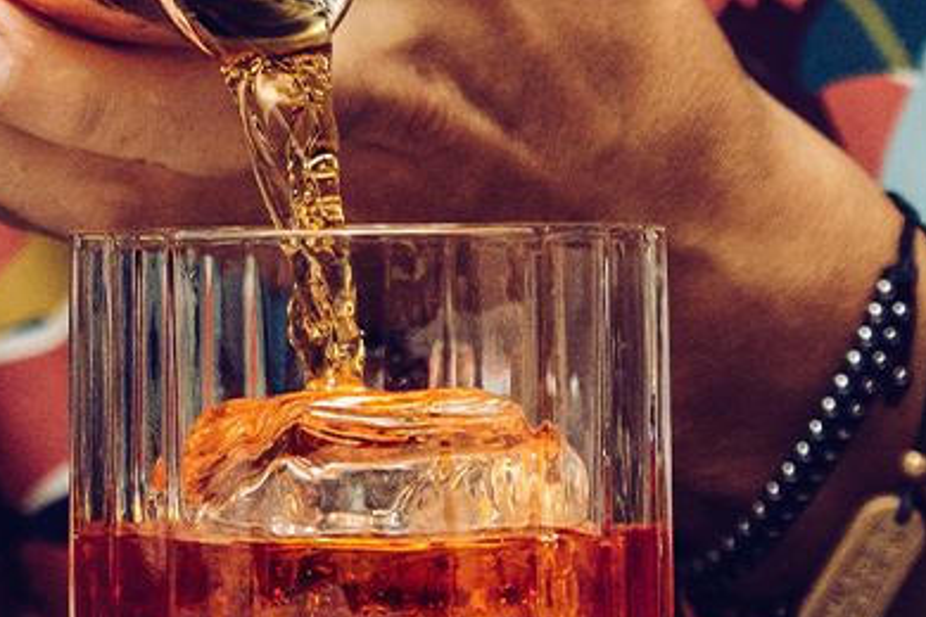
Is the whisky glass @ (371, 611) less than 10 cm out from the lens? No.
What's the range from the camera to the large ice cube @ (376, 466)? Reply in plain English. Maybe 34.9 cm.
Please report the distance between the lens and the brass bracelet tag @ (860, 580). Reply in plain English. Depth: 51.5 cm.
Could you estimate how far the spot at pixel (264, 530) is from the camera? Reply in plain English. Maybe 35.1 cm.
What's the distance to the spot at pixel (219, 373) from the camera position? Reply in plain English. Roughly 35.5 cm from the viewpoint.
